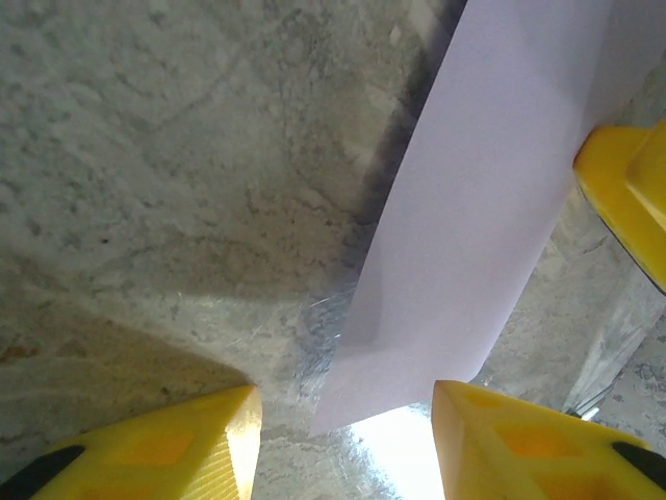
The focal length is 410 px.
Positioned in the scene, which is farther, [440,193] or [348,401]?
[348,401]

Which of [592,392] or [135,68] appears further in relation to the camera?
[592,392]

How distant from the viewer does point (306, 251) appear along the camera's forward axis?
0.08 m

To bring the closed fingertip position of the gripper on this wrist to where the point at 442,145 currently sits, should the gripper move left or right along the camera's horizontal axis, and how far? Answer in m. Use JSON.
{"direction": "right", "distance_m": 0.021}

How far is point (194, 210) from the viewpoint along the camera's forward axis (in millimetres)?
61

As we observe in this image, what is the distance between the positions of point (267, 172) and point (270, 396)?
56 mm

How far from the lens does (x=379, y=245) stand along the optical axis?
92 mm

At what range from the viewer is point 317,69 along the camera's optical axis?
0.06m

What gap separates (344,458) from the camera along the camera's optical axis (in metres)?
0.14

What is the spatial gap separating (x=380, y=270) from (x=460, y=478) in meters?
0.05

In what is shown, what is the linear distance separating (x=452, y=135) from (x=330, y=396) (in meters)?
0.07

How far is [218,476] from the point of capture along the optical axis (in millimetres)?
66

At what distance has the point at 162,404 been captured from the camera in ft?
0.25

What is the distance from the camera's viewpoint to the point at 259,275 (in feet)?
0.25

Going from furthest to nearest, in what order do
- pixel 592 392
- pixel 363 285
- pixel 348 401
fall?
pixel 592 392
pixel 348 401
pixel 363 285

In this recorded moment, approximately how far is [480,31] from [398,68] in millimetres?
21

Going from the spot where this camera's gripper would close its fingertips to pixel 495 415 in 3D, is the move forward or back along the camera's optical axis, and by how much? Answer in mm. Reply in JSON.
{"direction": "back", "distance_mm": 21}

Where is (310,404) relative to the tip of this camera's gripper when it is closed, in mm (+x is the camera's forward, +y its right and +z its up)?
(16, -9, -6)

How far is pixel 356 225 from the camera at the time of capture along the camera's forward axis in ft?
0.28

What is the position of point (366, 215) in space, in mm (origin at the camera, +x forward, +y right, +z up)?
(85, 6, 7)

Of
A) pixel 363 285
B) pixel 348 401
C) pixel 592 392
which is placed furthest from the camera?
pixel 592 392

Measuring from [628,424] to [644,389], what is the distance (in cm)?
6.3

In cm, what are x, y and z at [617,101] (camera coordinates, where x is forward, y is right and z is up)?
(13.1, 9.1, 4.8)

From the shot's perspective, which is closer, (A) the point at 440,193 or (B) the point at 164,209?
(B) the point at 164,209

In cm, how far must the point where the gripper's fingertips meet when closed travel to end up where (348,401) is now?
3.0

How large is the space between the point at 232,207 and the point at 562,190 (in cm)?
12.1

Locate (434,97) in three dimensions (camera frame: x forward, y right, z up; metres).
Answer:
(0.080, 0.019, 0.030)
